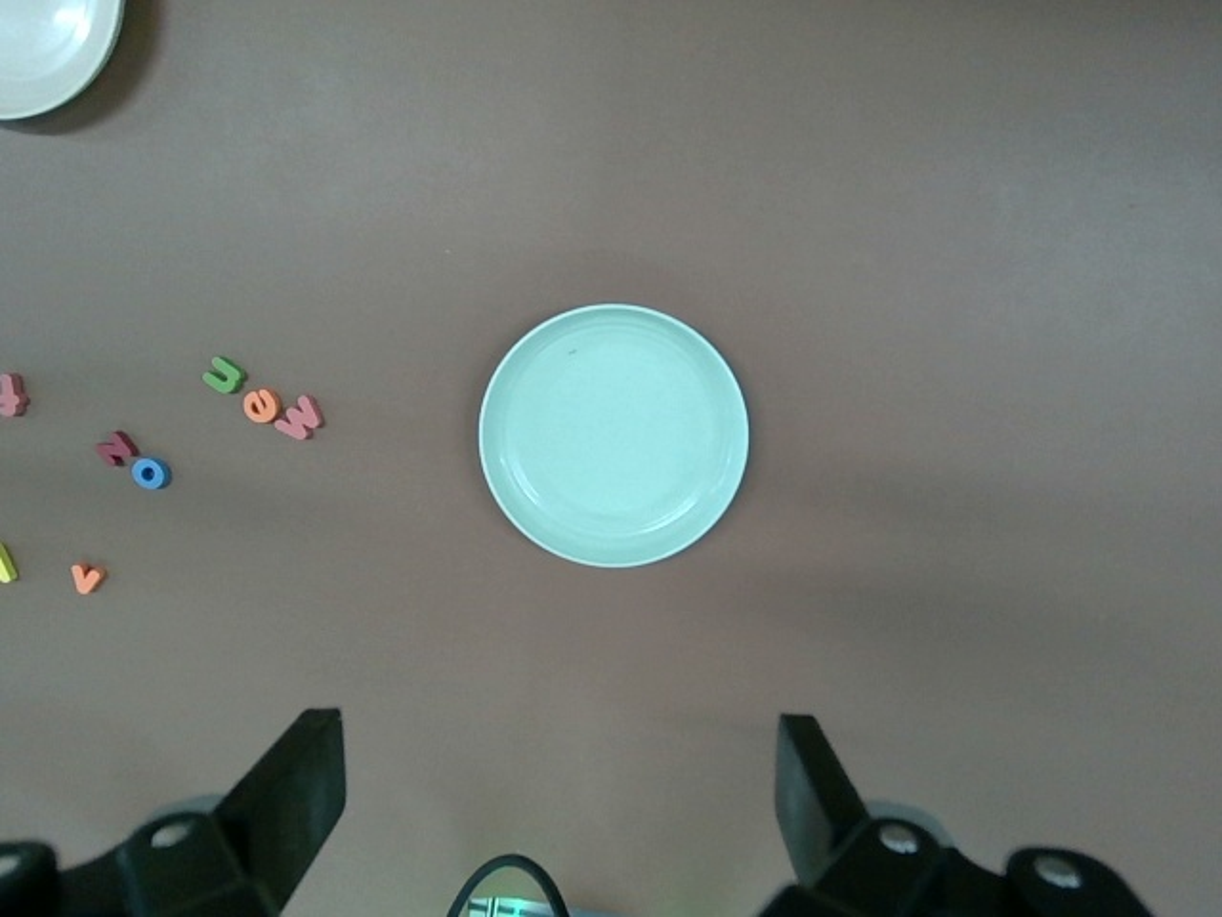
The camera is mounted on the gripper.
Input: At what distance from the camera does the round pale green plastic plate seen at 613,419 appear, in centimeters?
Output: 56 centimeters
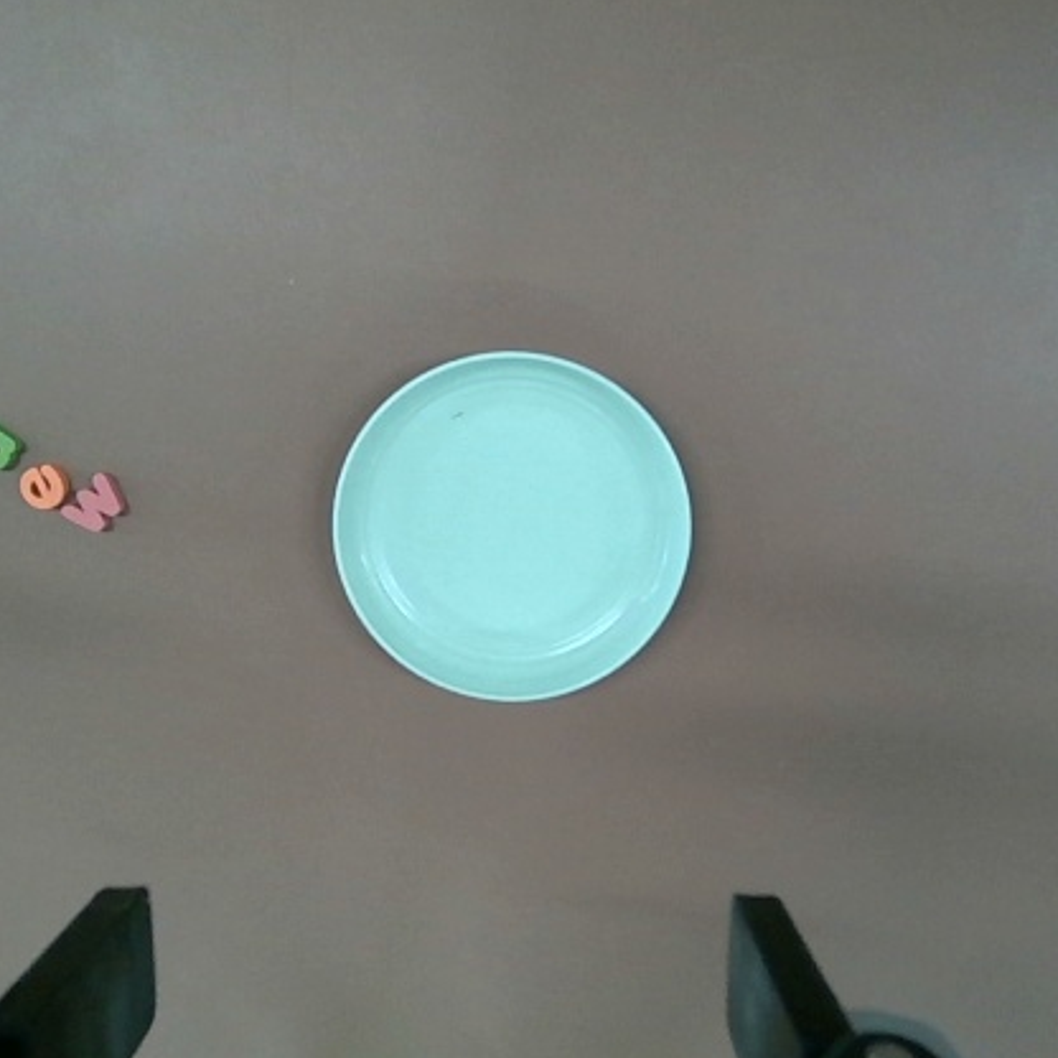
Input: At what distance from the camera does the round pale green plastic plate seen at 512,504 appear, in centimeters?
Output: 56 centimeters
